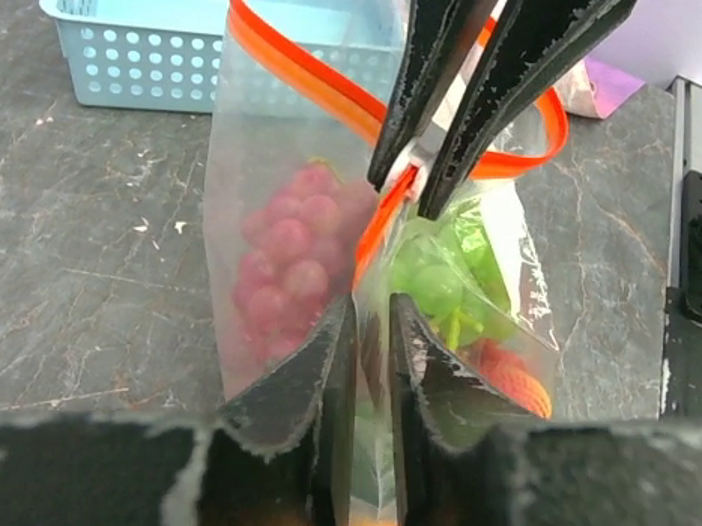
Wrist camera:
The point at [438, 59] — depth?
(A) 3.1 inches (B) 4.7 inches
B

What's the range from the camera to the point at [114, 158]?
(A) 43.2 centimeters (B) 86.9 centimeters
A

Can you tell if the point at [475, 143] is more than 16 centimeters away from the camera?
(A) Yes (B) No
B

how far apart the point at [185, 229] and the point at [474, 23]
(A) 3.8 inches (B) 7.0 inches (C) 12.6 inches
C

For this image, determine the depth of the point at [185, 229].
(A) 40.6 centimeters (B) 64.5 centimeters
A

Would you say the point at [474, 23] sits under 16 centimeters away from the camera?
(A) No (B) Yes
B

